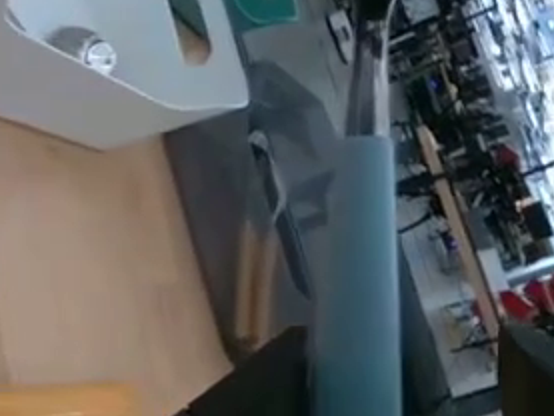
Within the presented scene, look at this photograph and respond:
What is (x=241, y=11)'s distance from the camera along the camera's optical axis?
1.708ft

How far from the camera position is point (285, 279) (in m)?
0.393

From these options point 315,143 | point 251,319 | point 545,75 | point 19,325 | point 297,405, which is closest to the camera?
point 297,405

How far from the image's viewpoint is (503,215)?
10.274ft

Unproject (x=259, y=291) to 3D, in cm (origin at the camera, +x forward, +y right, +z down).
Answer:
(39.7, -1.0, 5.1)

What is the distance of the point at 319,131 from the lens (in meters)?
0.528

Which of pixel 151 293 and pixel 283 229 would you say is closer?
pixel 151 293

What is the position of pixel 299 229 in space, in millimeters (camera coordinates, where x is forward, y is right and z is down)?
(531, 20, 18)

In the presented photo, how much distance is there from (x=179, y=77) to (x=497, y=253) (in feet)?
9.686

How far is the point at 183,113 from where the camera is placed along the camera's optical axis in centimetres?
32.9

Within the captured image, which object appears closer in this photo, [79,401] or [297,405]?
[297,405]

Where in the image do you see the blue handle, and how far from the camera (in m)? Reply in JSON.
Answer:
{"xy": [359, 279], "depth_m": 0.091}

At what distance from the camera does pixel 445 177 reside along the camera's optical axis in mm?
2634

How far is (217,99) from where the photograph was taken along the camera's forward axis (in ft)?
1.167

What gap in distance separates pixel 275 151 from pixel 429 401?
2137 mm

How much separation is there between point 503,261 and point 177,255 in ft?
9.714

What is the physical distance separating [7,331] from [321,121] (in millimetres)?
328

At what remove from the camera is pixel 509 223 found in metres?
3.213
